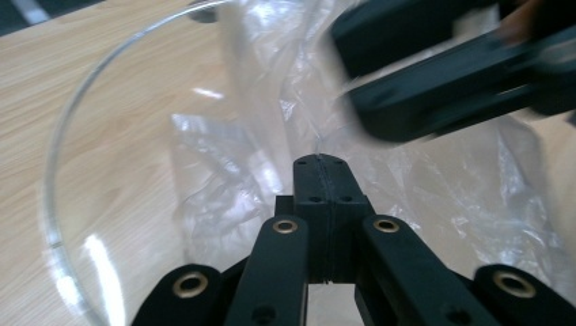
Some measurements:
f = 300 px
Compute the norm of the vector from the point at (171, 184) to the point at (446, 166). Report lengths in millimetres. Use a full sentence.
The real-world distance between the point at (171, 184) and the point at (446, 166) is approximately 265 millimetres.
What distance is the point at (171, 184) from the camera at? Report lengths in millimetres. Use a full sentence.
As far as I can tell, the point at (171, 184) is 259 millimetres from the camera.
which is deeper the point at (159, 148) or the point at (112, 246)
Use a full sentence.
Seen from the camera, of the point at (159, 148) and the point at (112, 246) the further one is the point at (159, 148).
What's the range from the camera to the point at (337, 215)? Report lengths in millimetres. Use a full sentence.
In this image, the depth of the point at (337, 215) is roughly 83 millimetres.
